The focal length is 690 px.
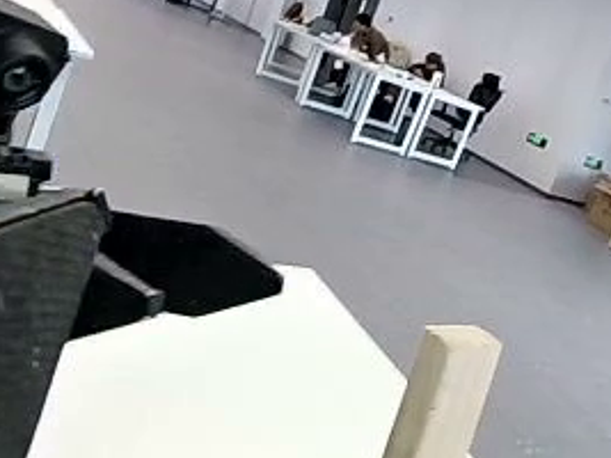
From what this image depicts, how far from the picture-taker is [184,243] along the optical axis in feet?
0.77

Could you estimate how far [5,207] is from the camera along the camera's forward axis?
0.09 meters

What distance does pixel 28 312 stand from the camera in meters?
0.09

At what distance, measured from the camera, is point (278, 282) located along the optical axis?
238 mm

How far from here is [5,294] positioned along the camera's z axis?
0.08 metres

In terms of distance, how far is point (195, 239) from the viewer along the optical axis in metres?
0.23
